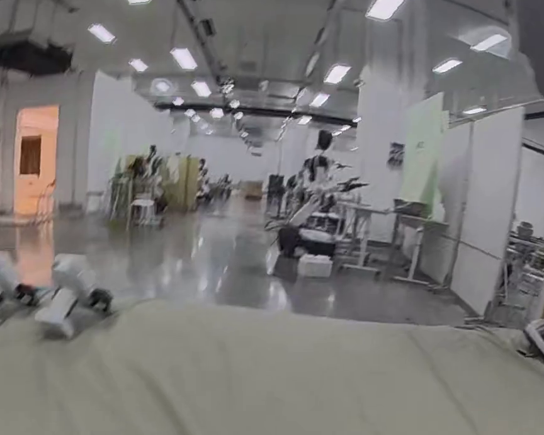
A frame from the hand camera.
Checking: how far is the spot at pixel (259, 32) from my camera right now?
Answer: Roughly 7282 millimetres
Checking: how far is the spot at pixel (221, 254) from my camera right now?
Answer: Roughly 4223 millimetres
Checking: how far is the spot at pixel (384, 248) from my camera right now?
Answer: Roughly 5413 millimetres
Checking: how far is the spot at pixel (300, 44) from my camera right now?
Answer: Roughly 7440 millimetres
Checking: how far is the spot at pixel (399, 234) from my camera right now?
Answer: Roughly 5088 millimetres
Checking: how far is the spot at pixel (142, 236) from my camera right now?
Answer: Roughly 4790 millimetres
